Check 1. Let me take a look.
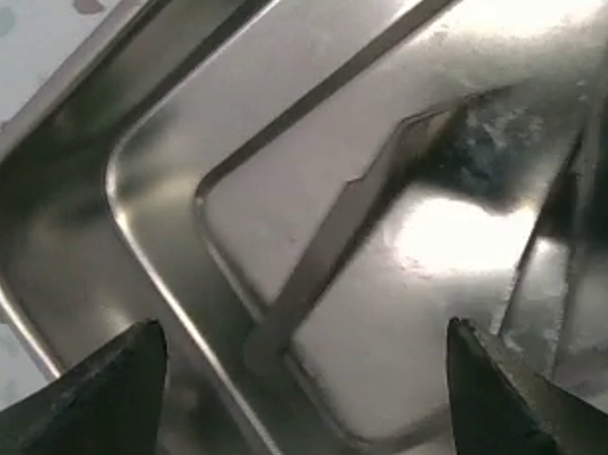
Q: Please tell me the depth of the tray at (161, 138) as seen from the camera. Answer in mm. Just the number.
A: 221
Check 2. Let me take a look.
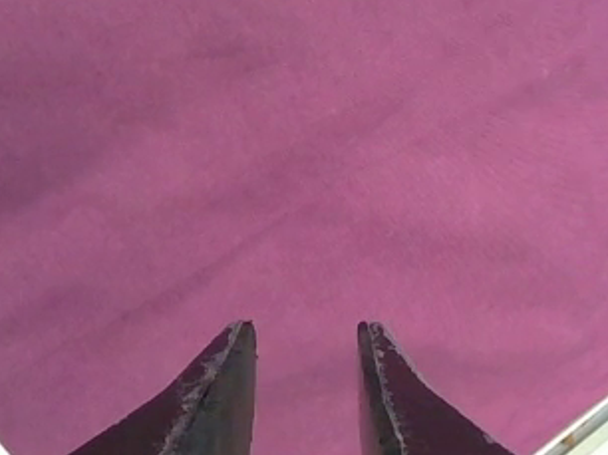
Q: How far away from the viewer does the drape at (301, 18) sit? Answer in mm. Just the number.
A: 209
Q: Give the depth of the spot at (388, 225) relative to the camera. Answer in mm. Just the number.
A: 254
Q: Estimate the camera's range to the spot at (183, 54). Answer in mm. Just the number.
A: 198
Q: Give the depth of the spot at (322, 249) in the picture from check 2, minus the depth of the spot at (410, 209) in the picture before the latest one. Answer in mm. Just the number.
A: 54
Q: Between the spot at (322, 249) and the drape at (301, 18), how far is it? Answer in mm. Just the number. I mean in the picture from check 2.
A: 73
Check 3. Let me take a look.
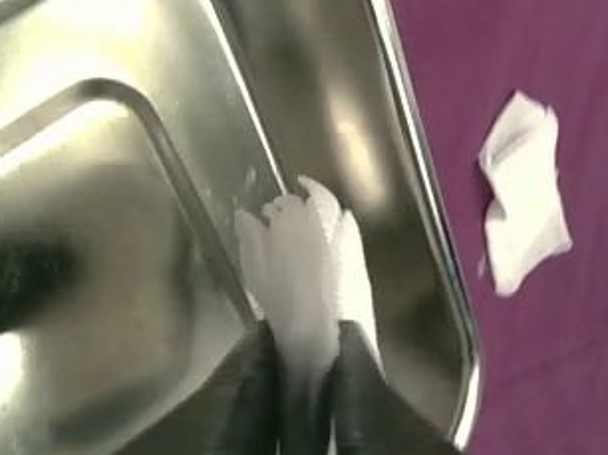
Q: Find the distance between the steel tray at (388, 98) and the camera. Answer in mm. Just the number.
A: 158
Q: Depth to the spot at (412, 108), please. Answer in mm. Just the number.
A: 160
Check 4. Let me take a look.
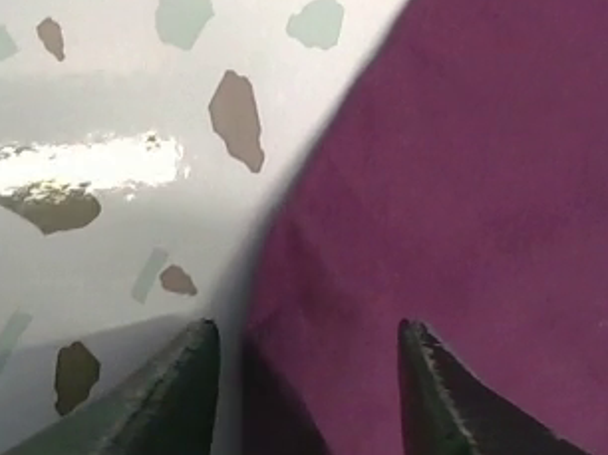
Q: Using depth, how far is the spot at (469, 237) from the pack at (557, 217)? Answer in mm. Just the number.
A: 44
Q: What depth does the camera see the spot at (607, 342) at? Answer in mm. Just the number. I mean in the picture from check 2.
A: 343
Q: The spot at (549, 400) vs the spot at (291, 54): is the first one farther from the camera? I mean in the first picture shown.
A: nope
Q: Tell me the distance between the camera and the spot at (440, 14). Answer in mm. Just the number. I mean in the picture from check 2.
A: 231
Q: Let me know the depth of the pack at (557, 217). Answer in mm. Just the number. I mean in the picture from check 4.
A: 230
